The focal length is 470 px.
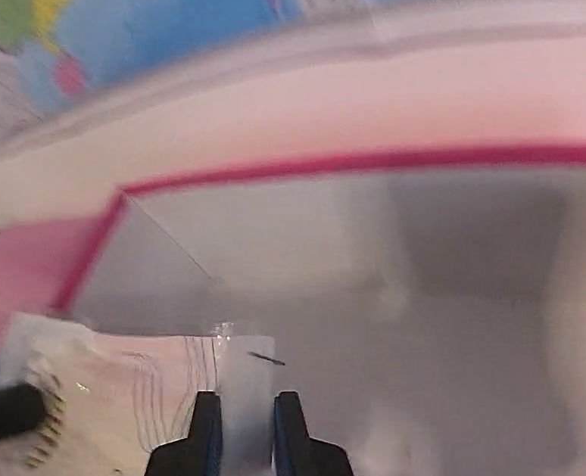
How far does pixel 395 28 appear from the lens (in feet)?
0.554

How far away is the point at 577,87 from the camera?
0.151 meters

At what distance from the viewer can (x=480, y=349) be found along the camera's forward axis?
198 mm

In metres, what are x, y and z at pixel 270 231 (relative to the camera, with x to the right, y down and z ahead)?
(-0.011, -0.003, 0.236)

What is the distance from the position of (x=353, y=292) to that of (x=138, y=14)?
186 millimetres

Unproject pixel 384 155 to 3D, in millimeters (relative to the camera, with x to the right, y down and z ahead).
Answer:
(34, -31, 169)

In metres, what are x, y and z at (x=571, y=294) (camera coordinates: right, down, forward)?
(0.128, 0.022, 0.185)

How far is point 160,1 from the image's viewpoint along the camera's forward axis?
196 millimetres

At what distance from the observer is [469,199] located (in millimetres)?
168

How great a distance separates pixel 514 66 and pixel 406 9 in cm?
4.6

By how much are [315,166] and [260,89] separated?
62mm

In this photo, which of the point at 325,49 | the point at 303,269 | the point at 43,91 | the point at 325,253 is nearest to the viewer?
the point at 325,49

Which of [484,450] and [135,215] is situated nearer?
[484,450]

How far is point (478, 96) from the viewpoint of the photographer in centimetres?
17.6

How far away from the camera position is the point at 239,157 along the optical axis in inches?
10.49

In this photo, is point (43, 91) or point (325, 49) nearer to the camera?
point (325, 49)

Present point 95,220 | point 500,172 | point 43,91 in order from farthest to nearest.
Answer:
1. point 95,220
2. point 43,91
3. point 500,172

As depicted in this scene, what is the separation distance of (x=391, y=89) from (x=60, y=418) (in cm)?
18.7

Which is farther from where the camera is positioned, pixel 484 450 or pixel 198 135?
pixel 198 135

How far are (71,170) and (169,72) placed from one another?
17.2 cm

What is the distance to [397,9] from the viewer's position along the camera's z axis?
162mm

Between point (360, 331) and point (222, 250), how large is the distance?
0.306 ft

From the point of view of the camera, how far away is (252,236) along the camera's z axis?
0.246m
